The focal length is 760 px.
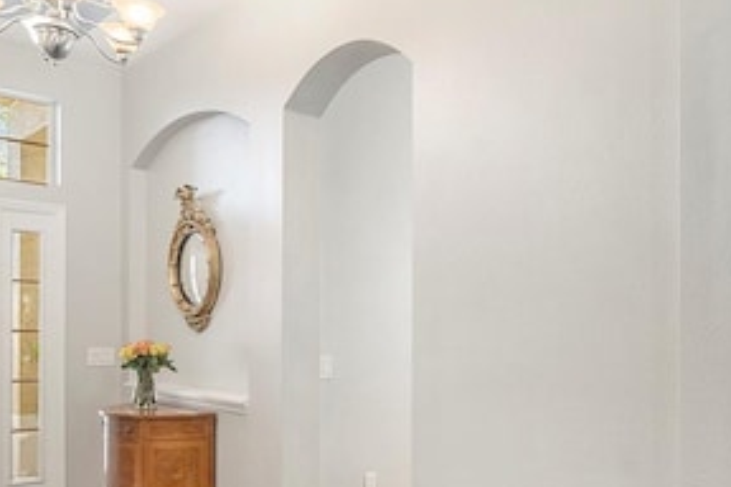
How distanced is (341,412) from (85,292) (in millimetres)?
2345

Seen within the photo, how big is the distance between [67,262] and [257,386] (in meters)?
2.12

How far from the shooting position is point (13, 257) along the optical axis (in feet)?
18.2

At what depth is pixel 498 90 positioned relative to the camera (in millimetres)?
2840

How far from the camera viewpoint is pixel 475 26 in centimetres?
298

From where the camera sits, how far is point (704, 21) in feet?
6.67

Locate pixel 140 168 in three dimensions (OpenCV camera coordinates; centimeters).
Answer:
(-155, -51, 589)

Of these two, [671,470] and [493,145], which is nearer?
[671,470]

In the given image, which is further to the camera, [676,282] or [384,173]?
[384,173]

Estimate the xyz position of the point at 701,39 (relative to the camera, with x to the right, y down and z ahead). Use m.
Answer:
(0.94, -0.57, 2.03)

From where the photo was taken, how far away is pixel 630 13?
2.35 m

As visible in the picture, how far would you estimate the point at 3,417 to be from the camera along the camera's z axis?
5396 mm

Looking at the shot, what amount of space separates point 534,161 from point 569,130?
181 mm

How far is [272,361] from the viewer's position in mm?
4133

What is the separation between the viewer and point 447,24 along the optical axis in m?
3.12

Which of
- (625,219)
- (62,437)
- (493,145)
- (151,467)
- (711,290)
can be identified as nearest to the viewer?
(711,290)

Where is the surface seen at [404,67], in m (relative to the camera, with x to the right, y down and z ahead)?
(0.27, -1.06, 4.75)

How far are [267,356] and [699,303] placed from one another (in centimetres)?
267

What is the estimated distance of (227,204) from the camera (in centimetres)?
483

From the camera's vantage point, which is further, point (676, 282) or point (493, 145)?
point (493, 145)

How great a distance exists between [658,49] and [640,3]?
17 centimetres

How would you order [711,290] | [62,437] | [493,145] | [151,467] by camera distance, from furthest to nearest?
[62,437] → [151,467] → [493,145] → [711,290]

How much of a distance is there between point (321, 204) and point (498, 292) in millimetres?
1735
